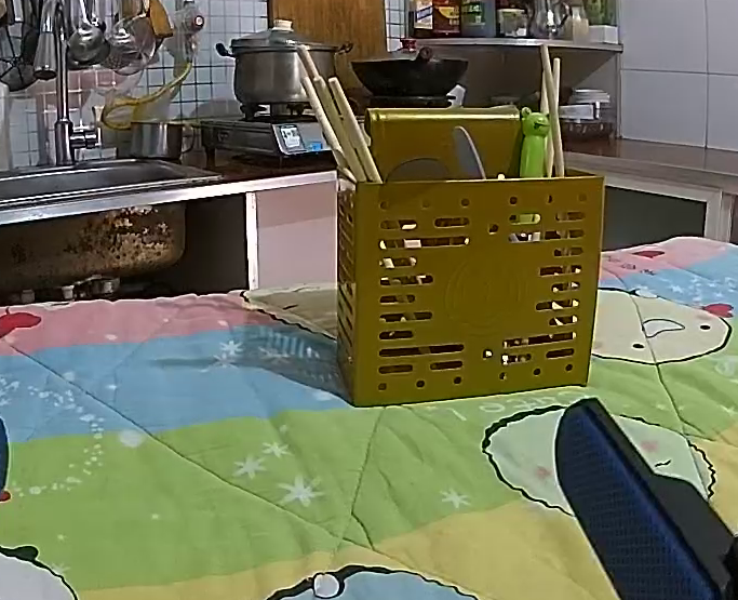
### I need the actual distance from pixel (105, 507) to pixel (148, 351), not the on-screen one. In cm, please. Return JSON.
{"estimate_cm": 16.6}

### Quick one: how much further out is pixel (9, 167) than pixel (341, 298) in cm? Return JSON.
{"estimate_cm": 97.9}

### how far away is pixel (56, 501) from the camera in this shot
In cm, please. Return JSON.
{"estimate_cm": 27.0}

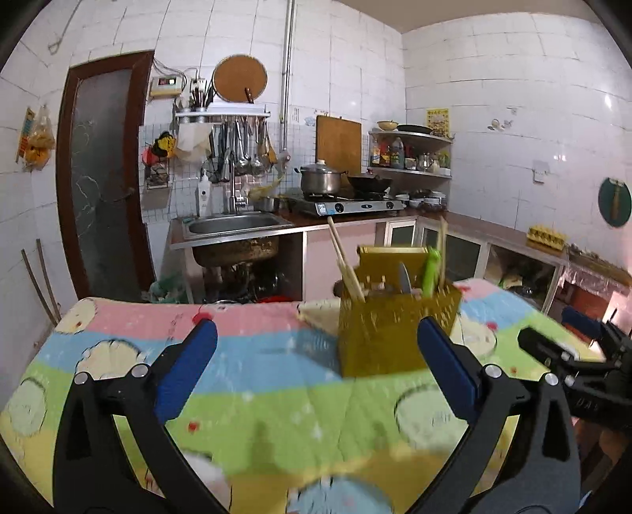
### I need the actual distance from pixel (264, 442) to pixel (331, 378), not the on-screen one. In cm, please. Return JSON.
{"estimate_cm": 13.0}

### Quick one: how much further out is pixel (230, 139) than pixel (264, 442) in cm? Return JSON.
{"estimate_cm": 108.1}

### how far away is pixel (274, 300) from the camera in this shot
In cm, please. Return JSON.
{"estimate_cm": 142.2}

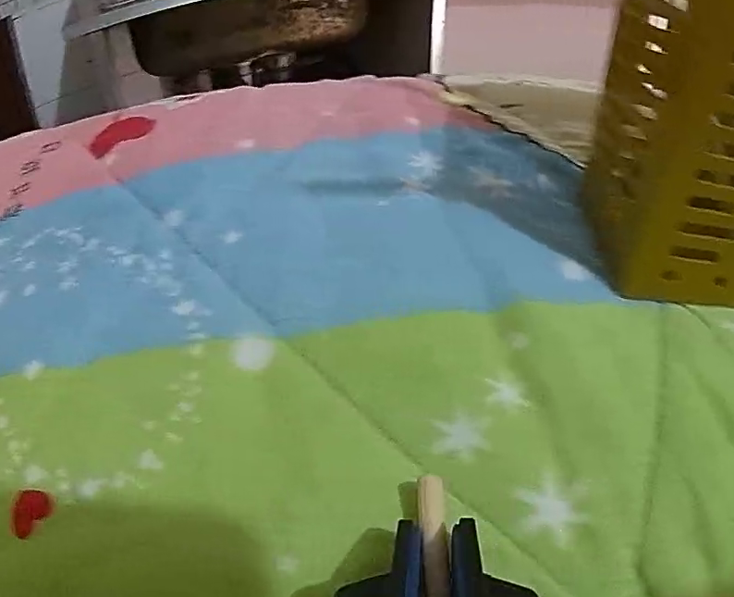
### I need the actual distance from pixel (598, 166) to pixel (130, 559), not the on-screen one. In cm, please. Return JSON.
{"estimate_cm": 21.6}

### Quick one: how much further out is pixel (598, 166) than pixel (295, 560) in cm? Return JSON.
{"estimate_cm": 9.6}

### how far away is pixel (697, 559) from the camera in this shot
In cm, please. Return JSON.
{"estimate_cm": 11.3}

